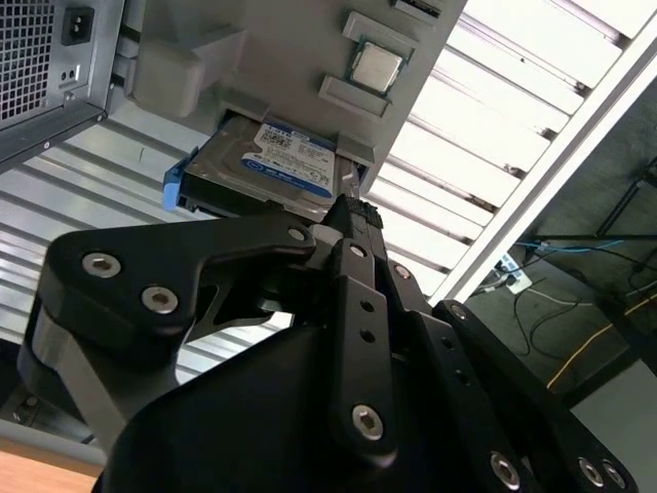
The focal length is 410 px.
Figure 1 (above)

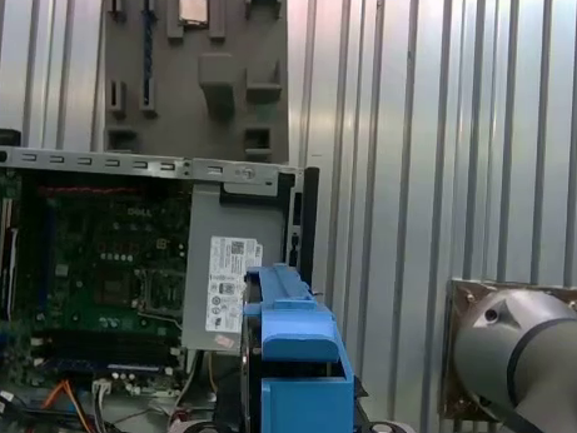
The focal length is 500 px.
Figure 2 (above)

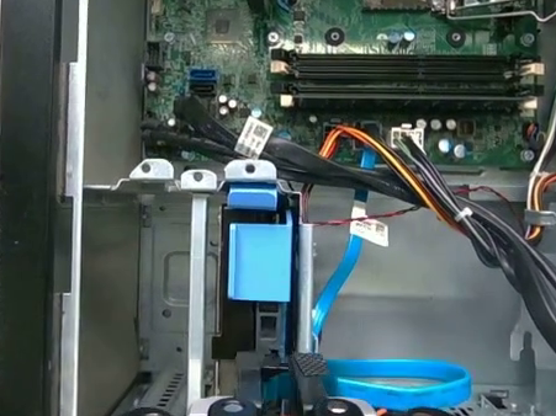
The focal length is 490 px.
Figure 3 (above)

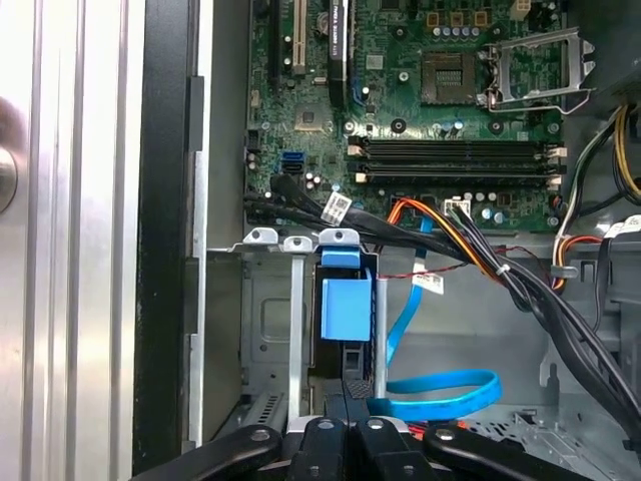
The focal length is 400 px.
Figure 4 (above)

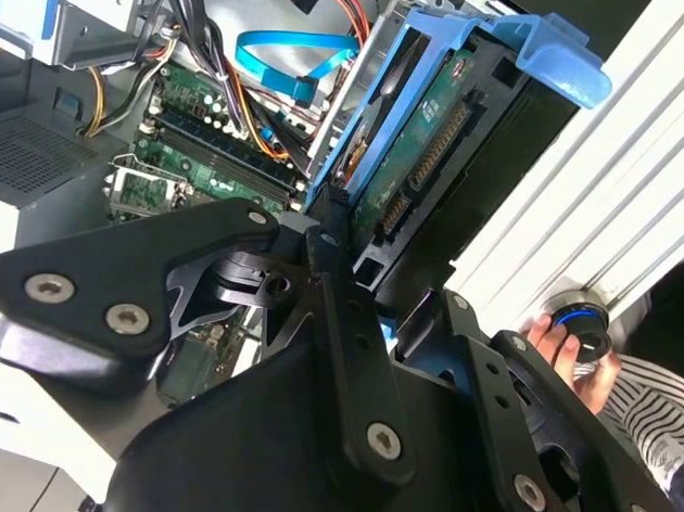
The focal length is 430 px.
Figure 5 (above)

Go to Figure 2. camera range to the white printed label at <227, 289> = 0.408 m
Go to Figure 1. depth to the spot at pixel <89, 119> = 0.324 m
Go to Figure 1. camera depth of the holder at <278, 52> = 0.314 m
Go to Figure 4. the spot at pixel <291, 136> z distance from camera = 0.316 m
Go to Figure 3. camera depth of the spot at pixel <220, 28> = 0.305 m
